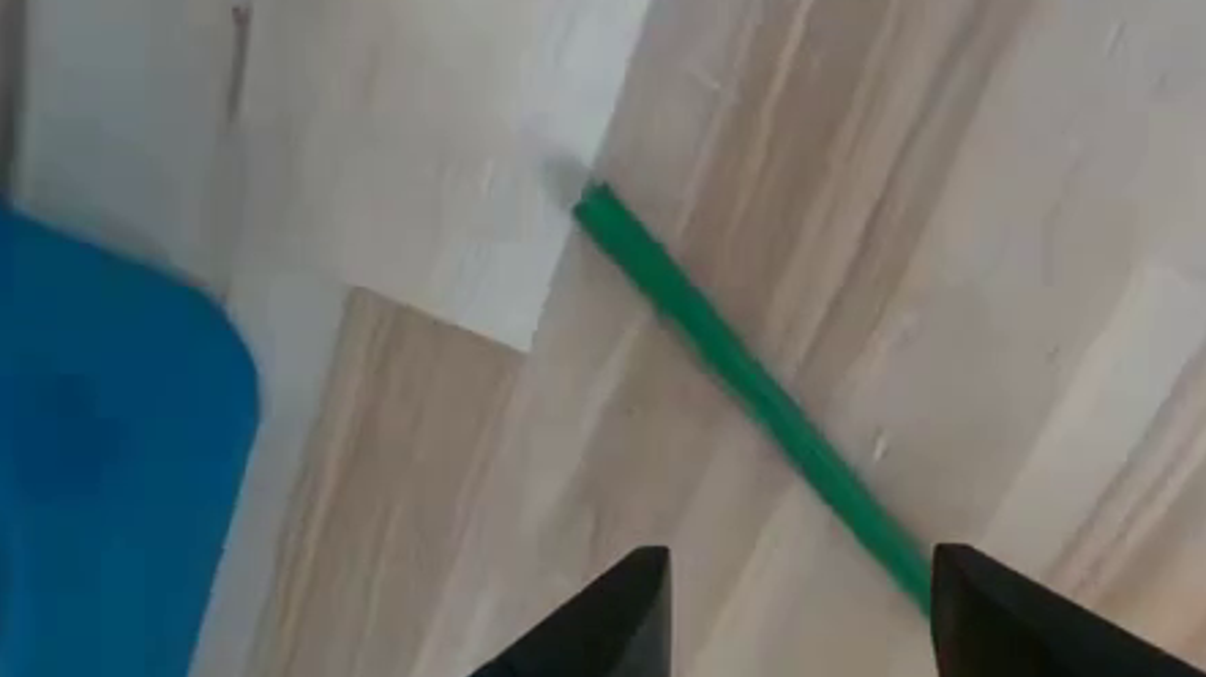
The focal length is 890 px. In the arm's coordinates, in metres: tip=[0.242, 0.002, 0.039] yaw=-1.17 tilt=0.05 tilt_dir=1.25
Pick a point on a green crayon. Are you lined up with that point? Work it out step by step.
Green crayon: at (746, 394)
Going straight down, the gripper lands at: (798, 442)
Gap right in the picture ~ -0.009 m
Gap up in the picture ~ 0.009 m
Picture right, in the arm's axes = (cos(yaw), sin(yaw)) = (cos(-1.17), sin(-1.17)) = (0.390, -0.921)
Picture up, in the arm's axes = (-sin(yaw), cos(yaw)) = (0.921, 0.390)
Move = gap right * picture right + gap up * picture up = -0.009 * (0.390, -0.921) + 0.009 * (0.921, 0.390) = (0.005, 0.012) m
New position = tip + move = (0.242, 0.002) + (0.005, 0.012) = (0.247, 0.014) m
Length of the move = sqrt(0.005**2 + 0.012**2) = 0.013 m
Lined up (within 0.02 m)? 0.013 < 0.02, so yes
